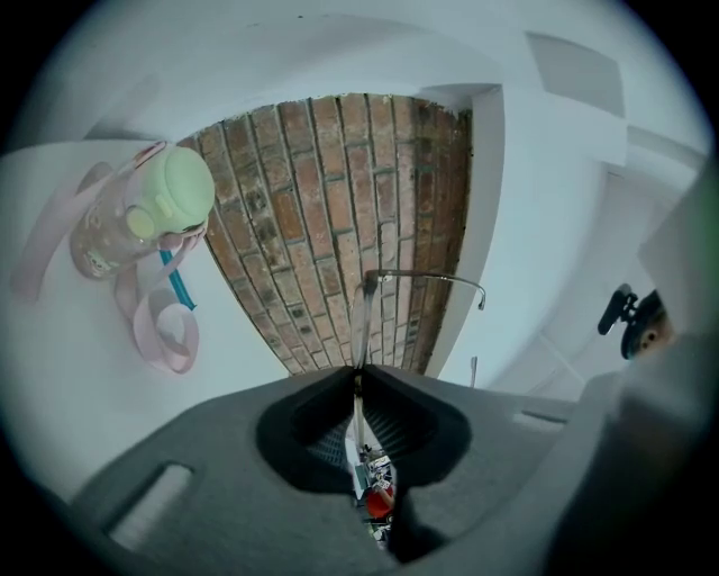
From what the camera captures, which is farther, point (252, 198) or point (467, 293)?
point (467, 293)

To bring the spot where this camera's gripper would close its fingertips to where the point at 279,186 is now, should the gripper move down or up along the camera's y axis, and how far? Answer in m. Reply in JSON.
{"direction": "up", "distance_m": 0.264}

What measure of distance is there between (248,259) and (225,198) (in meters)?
0.15

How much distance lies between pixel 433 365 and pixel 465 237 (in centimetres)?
72.3

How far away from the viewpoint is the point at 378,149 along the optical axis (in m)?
0.32

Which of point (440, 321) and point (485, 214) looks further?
point (440, 321)

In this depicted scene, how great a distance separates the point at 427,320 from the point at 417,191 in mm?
531

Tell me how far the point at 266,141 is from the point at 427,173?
380 millimetres

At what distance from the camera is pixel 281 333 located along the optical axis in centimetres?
52.2

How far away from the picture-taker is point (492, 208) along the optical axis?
12.62 inches

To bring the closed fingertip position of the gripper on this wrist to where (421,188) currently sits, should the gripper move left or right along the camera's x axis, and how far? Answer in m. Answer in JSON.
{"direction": "right", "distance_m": 0.153}

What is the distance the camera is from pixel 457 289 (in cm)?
54.4

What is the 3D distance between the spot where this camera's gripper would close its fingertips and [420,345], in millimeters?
831

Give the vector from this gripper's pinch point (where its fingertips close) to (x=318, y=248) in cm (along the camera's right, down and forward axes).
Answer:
(-11.0, -14.8, 29.6)

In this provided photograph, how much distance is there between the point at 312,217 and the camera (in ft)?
1.19

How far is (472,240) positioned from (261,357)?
28.33 inches

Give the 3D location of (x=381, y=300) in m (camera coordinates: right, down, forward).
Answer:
(0.073, 0.049, 0.569)

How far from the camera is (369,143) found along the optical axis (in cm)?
30.6

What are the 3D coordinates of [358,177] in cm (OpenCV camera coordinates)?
(-0.2, -24.6, 34.2)

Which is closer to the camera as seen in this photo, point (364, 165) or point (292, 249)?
point (364, 165)

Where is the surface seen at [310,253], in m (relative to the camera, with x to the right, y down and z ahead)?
(-0.123, -0.082, 0.408)

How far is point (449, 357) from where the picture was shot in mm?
669

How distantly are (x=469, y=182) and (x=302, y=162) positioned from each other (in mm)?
456

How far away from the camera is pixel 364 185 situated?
35.4 cm

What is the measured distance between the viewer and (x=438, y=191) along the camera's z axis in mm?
407

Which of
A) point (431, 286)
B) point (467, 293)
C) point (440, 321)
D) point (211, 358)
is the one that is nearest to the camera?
point (211, 358)

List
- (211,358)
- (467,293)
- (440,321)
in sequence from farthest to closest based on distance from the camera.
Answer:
(440,321), (467,293), (211,358)
